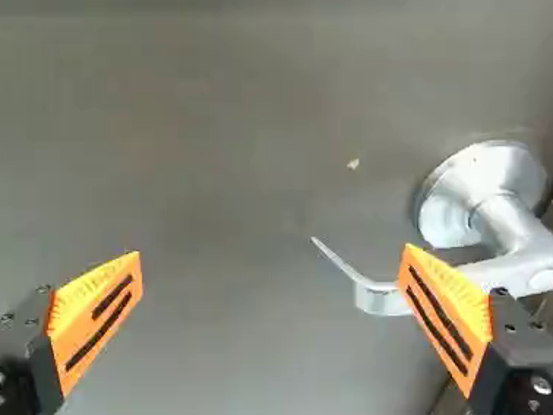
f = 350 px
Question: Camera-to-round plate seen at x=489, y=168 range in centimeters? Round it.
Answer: 22 centimetres

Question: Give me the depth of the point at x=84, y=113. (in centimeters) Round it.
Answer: 17 centimetres

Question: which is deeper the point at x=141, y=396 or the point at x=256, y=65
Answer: The point at x=141, y=396

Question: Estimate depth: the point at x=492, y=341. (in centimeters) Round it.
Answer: 12 centimetres

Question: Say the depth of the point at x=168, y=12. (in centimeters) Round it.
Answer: 15 centimetres

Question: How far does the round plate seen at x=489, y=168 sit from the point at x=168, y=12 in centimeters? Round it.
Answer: 20 centimetres

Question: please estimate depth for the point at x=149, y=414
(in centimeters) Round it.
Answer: 35 centimetres

